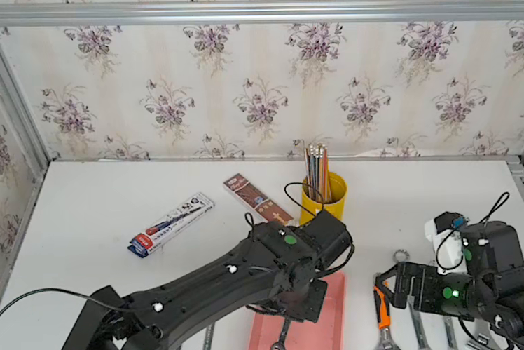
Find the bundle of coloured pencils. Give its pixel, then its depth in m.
(319, 161), 1.015 m
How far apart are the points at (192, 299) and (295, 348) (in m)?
0.45
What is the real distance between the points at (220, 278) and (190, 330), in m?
0.07
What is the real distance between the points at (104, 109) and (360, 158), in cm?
61.4
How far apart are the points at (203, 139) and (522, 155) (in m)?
0.79
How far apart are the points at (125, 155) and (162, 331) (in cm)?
85.1
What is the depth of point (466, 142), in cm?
125.1
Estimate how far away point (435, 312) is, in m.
0.72
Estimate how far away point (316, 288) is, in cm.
77.6
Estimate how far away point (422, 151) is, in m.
1.26
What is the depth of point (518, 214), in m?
1.14
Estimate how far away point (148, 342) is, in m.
0.47
